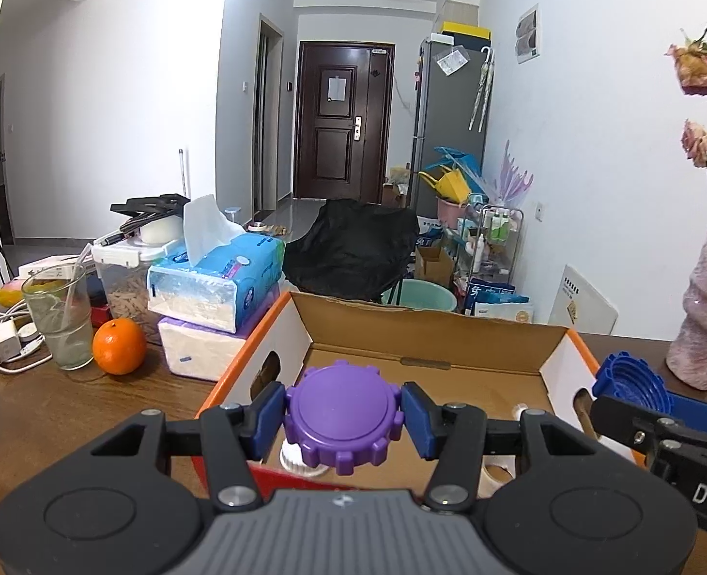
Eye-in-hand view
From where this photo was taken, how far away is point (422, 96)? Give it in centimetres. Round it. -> Depth: 253 centimetres.
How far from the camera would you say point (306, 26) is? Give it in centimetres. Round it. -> About 364 centimetres.
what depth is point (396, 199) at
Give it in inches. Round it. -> 159 inches or so.
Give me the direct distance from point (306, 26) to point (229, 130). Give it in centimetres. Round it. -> Around 234 centimetres.
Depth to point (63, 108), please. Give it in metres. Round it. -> Around 2.16 metres.
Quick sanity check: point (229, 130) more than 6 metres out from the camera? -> No
